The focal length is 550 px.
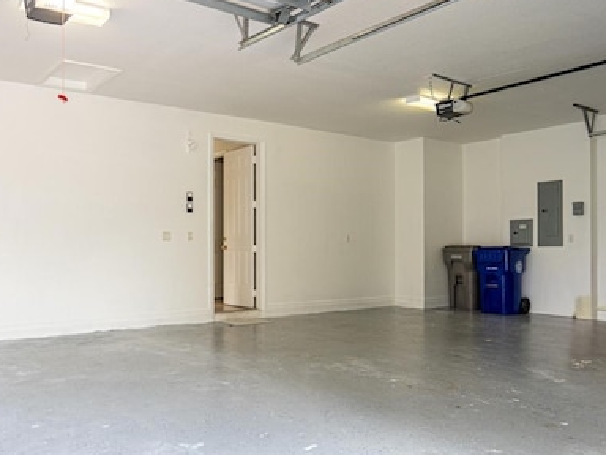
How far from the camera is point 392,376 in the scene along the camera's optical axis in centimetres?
443

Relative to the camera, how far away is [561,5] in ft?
13.8

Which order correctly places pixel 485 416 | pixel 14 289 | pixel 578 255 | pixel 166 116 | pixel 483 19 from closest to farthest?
1. pixel 485 416
2. pixel 483 19
3. pixel 14 289
4. pixel 166 116
5. pixel 578 255

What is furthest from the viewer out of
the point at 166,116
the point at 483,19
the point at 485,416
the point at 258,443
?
the point at 166,116

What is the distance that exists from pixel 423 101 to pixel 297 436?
485 cm

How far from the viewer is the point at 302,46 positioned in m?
4.55

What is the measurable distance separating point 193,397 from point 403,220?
642 cm

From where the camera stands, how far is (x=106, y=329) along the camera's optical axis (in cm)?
638

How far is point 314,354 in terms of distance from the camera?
530 cm

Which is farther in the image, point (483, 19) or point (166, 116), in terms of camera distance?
point (166, 116)

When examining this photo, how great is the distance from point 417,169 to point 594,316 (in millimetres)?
3312

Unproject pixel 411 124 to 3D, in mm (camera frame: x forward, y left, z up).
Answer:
(8240, -1550, 1503)

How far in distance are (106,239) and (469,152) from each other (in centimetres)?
636

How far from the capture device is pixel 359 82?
605cm

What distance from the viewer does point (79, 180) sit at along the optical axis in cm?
624

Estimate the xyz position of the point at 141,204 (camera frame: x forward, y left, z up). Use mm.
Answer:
(6727, 2014, 284)

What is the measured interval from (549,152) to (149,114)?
19.1 feet

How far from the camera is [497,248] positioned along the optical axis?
28.2ft

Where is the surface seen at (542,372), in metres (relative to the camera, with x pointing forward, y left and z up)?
(4.68, -1.93, -1.17)

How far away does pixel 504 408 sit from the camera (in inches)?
143

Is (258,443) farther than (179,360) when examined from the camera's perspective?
No

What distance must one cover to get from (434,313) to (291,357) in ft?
13.1
